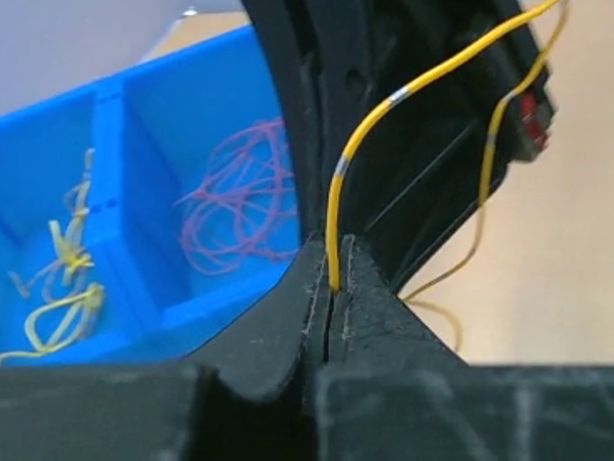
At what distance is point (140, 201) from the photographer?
1.566 feet

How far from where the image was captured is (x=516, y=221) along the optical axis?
0.466 metres

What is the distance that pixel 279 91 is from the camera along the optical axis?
191 millimetres

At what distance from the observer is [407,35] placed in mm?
169

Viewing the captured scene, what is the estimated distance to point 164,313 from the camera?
0.433 metres

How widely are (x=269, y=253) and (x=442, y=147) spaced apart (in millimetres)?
330

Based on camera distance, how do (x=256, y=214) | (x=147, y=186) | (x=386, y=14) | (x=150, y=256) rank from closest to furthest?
(x=386, y=14)
(x=150, y=256)
(x=147, y=186)
(x=256, y=214)

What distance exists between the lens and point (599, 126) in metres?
0.500

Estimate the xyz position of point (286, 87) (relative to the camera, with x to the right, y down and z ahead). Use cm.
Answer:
(-0.6, -4.1, 18.8)

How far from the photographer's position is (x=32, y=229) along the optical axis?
24.43 inches

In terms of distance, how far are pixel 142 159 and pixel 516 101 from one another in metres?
0.385

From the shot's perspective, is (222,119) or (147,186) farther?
(222,119)

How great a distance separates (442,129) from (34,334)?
0.428 metres

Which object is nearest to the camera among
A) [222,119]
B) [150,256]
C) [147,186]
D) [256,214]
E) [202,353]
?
[202,353]

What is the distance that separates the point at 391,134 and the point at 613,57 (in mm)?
463

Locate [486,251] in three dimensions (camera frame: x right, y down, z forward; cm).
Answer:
(12.7, 1.5, 45.6)

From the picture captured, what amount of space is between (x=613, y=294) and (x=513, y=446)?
41.4 cm

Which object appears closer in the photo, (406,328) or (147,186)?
(406,328)

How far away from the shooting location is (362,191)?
0.183 m

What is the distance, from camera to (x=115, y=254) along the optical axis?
1.359ft

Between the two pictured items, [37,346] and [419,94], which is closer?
[419,94]

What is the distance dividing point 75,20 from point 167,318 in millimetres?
436

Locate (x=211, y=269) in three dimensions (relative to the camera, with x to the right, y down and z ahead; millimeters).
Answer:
(-73, 29, 521)
